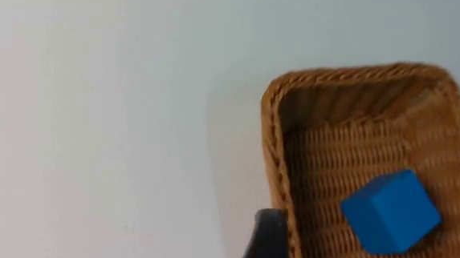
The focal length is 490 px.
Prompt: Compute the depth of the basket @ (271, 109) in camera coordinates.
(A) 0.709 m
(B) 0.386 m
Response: B

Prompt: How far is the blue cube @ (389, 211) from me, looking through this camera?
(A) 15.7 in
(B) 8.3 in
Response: A

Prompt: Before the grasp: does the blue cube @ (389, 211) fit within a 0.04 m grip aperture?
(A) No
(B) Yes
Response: A

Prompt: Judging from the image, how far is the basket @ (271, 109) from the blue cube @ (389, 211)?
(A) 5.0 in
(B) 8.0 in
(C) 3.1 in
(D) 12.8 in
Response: A

